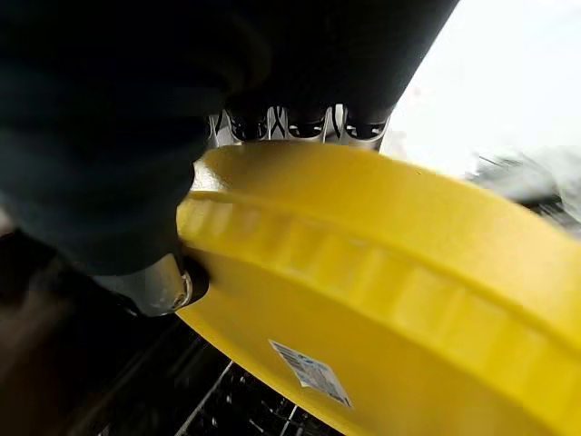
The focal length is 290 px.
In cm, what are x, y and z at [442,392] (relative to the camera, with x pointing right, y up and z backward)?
(4.0, -3.9, -6.9)

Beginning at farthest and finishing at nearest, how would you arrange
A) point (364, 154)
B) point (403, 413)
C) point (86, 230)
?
point (403, 413), point (364, 154), point (86, 230)

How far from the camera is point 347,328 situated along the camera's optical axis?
71 millimetres

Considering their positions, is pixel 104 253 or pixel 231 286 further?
pixel 231 286

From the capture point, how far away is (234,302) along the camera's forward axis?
0.350 feet

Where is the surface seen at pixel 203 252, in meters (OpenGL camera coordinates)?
(-0.022, -0.006, -0.085)

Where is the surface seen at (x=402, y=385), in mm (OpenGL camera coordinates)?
(35, -43, -80)

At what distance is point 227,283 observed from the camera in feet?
0.310

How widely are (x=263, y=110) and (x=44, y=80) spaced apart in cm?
7.2

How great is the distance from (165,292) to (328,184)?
53mm

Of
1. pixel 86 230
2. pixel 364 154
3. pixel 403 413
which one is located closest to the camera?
pixel 86 230

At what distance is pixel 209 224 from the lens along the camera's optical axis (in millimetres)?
84

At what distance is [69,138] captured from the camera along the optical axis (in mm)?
43

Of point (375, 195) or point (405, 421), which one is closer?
point (375, 195)

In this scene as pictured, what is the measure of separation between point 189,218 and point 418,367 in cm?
7.3

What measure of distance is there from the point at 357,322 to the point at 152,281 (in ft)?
0.169

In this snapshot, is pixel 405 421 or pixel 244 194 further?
pixel 405 421

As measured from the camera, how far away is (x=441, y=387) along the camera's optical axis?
2.65 inches

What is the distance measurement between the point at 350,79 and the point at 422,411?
9.8cm

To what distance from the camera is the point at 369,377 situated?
9.0 centimetres

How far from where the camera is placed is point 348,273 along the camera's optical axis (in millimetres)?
65

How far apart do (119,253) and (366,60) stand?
70 millimetres

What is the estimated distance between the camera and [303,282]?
6.7 cm
